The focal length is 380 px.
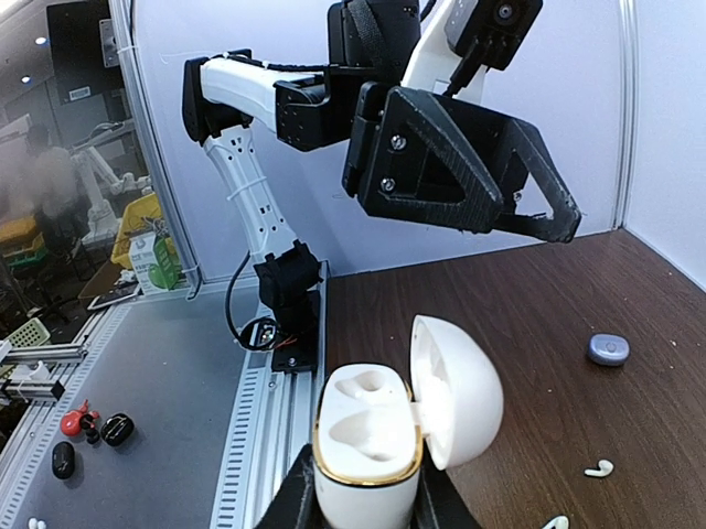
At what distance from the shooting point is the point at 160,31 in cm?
53.4

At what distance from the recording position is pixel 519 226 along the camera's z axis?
0.564 ft

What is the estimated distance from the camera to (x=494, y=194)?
0.416ft

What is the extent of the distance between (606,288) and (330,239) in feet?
1.761

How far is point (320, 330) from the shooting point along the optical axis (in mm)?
600

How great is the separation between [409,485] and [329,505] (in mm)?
17

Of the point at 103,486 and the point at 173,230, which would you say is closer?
the point at 103,486

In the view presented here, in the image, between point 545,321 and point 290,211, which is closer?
point 545,321

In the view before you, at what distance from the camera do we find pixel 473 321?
561 millimetres

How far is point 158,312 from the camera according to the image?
27.90 inches

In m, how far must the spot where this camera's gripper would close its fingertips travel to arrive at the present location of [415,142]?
0.136

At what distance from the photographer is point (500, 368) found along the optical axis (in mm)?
467

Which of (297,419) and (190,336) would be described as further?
(190,336)

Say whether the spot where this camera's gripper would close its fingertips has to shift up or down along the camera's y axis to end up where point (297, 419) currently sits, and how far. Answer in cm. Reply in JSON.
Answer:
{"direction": "down", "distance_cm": 14.6}

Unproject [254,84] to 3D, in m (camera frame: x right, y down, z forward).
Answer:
(-0.104, -0.178, 0.337)

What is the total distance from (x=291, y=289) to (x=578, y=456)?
430 mm

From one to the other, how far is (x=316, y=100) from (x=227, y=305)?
1.598 feet

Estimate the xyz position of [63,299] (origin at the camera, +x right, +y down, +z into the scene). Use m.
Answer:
(-2.470, 0.312, 2.452)

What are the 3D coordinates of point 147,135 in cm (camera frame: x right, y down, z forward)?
(-40.9, -24.7, 61.9)

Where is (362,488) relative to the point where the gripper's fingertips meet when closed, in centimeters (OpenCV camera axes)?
(-0.1, -1.4, -3.4)

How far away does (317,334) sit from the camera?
58.1cm

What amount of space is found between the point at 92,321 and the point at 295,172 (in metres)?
0.589

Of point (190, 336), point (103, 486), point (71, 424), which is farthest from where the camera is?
point (190, 336)

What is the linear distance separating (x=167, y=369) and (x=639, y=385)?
71.2 cm

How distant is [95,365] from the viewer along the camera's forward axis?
22.63 inches

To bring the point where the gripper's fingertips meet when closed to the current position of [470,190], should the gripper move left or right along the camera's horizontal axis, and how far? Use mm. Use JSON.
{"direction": "right", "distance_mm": 41}

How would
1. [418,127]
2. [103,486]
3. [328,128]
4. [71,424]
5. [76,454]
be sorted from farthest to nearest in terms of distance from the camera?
[71,424], [76,454], [103,486], [328,128], [418,127]
